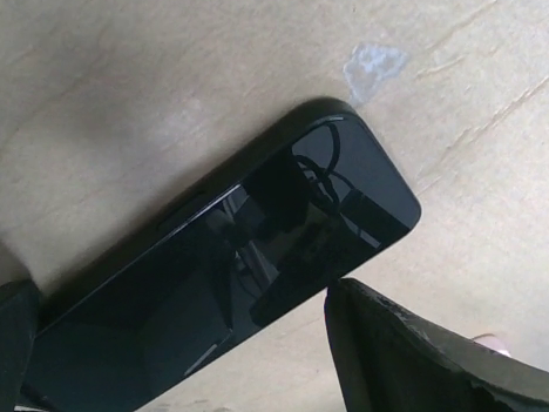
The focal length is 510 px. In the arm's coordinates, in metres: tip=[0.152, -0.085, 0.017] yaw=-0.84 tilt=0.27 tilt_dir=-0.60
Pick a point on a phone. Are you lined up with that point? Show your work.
Phone: pixel (303, 207)
Spot straight below the gripper: (179, 277)
Error right in the image ≈ 0.036 m
Error up in the image ≈ 0.021 m
Image right, in the arm's axes = (cos(yaw), sin(yaw)) = (cos(-0.84), sin(-0.84)) = (0.667, -0.745)
Image up, in the arm's axes = (-sin(yaw), cos(yaw)) = (0.745, 0.667)
Move = error right · image right + error up · image up = 0.036 · (0.667, -0.745) + 0.021 · (0.745, 0.667) = (0.040, -0.013) m
Goal = tip + move = (0.152, -0.085) + (0.040, -0.013) = (0.192, -0.098) m
Length of the move = √(0.040² + (-0.013)²) = 0.042 m
Lined up (within 0.02 m)? 0.042 ≥ 0.02, so no
